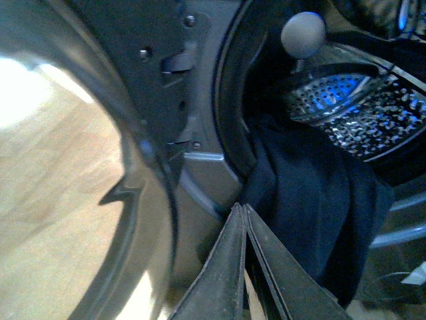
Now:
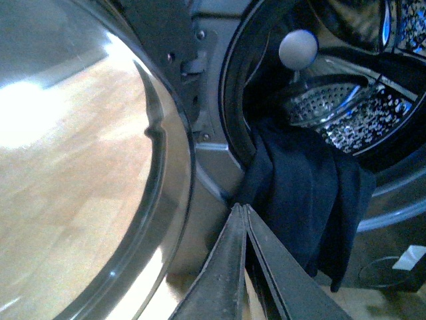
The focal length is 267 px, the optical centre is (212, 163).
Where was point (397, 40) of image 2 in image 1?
[415, 24]
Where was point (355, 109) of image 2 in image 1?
[363, 102]
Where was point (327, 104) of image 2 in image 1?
[332, 96]
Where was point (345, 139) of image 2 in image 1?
[352, 137]
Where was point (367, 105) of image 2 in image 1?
[376, 99]
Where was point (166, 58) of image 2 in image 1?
[138, 55]
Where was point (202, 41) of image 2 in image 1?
[190, 29]
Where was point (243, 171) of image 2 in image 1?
[241, 183]
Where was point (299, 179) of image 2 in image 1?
[306, 193]
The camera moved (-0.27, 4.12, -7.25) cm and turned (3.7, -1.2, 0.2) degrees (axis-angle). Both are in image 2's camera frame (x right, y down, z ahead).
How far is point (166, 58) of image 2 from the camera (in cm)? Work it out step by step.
Match in image 1: (138, 55)
Lens distortion: small
Without the rotation = (138, 55) rotated by (-3.7, 1.2, -0.2) degrees = (145, 75)
Disparity in x = 145 − 166 = -21 px
Pixels from centre = 145 − 212 = -67 px
Depth = (focal length × move right − pixels from centre × move ahead) / disparity = (267 × (-0.27) − (-67) × (-7.25)) / (-21) = (-72.09 − 485.75) / (-21) = -557.84 / (-21) = 26.6 cm
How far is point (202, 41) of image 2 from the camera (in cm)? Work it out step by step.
Match in image 1: (190, 29)
Lens distortion: small
Without the rotation = (190, 29) rotated by (-3.7, 1.2, -0.2) degrees = (196, 50)
Disparity in y = 50 − 41 = 9 px, too small to triangulate
Estimated depth ≈ 33.3 cm
